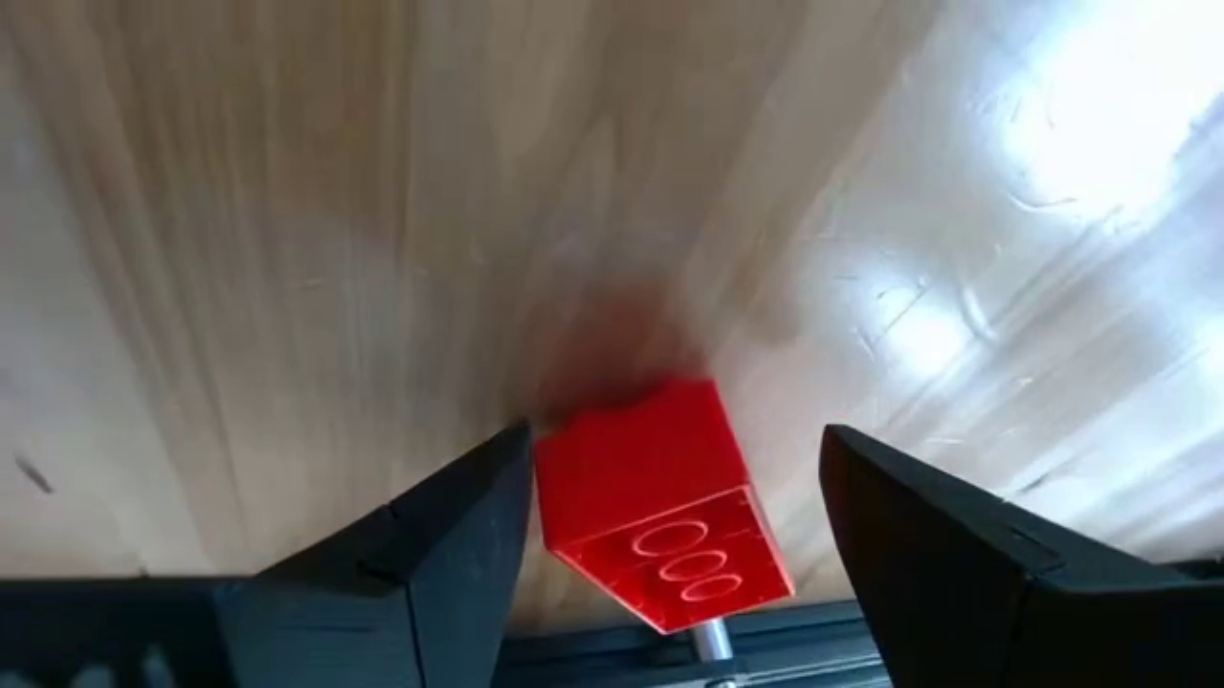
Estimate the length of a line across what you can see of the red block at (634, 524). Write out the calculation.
True size ≈ 3.2 cm
Edges: (556, 555), (748, 480)
Size in pixels = √((748 − 556)² + (555 − 480)²) = 206 px
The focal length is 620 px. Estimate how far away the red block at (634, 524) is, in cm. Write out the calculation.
Depth = focal length × true size / size in pixels = 620 × 3.2 / 206 = 9.6 cm
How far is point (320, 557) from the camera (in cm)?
6.2
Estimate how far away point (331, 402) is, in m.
0.093
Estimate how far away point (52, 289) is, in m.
0.069
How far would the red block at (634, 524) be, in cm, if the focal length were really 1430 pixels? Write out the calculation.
Depth = focal length × true size / size in pixels = 1430 × 3.2 / 206 = 22.2 cm
